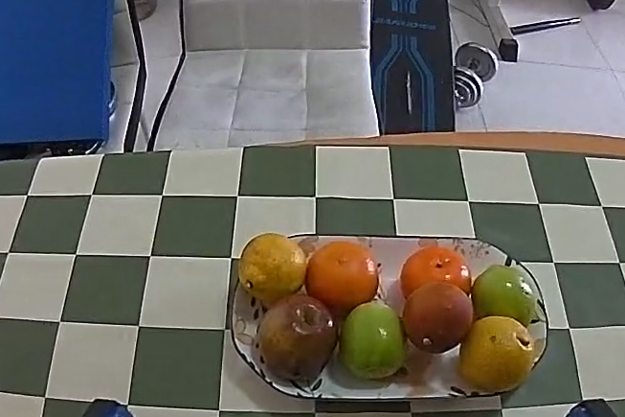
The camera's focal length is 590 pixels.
If every pixel's y were replaced by height minus y, which side would the yellow fruit @ (498, 348) land on, left or right?
a) left
b) right
b
If the robot shifts sideways to the camera's left, does it go away from or toward the oval plate @ (429, 374)?
a) toward
b) away from
b
